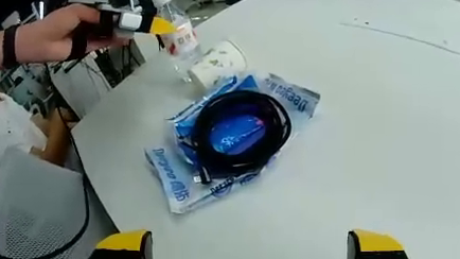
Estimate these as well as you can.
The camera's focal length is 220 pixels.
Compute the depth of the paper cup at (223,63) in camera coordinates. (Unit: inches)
13.1 inches.

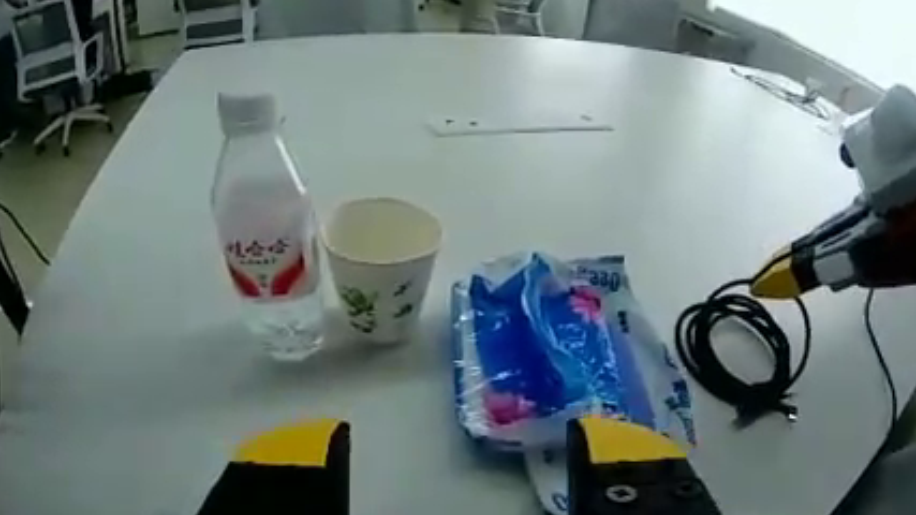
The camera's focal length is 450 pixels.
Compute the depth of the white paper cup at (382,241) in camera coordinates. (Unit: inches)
11.6 inches.

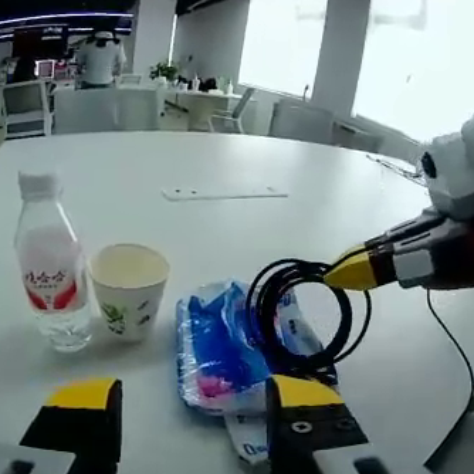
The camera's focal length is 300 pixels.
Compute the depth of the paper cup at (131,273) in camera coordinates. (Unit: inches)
11.2 inches.

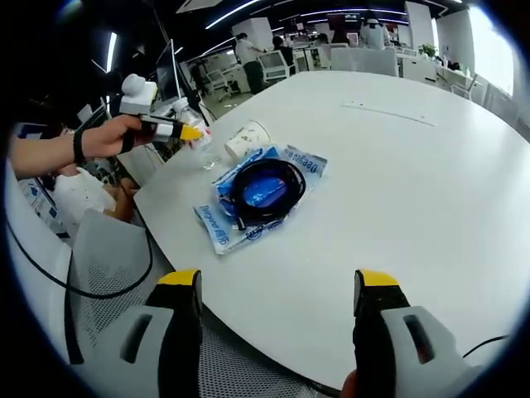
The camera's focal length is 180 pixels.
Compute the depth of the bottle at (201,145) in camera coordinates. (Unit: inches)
13.4 inches.

